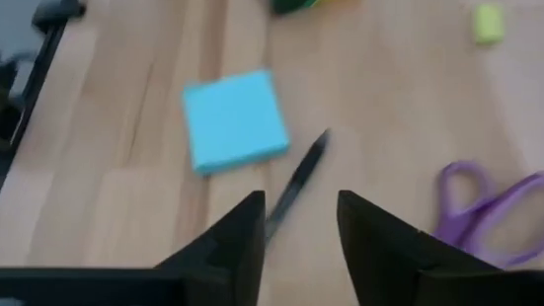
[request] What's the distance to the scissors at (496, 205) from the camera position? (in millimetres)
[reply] roughly 219 millimetres
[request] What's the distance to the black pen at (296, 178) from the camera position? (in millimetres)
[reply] roughly 245 millimetres
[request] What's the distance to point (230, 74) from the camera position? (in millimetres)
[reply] roughly 300 millimetres
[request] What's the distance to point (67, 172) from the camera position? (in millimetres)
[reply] roughly 272 millimetres
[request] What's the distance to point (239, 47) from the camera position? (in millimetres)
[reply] roughly 313 millimetres
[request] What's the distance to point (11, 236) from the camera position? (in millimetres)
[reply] roughly 252 millimetres
